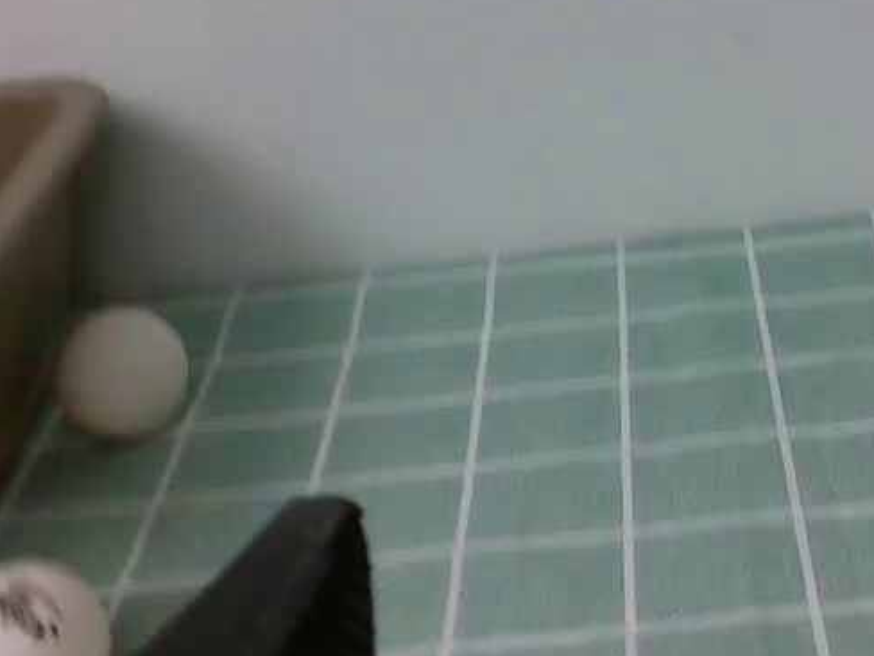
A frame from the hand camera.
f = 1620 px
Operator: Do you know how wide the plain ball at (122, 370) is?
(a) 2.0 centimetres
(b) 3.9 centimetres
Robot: (b)
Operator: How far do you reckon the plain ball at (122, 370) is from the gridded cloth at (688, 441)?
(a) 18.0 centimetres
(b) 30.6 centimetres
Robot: (a)
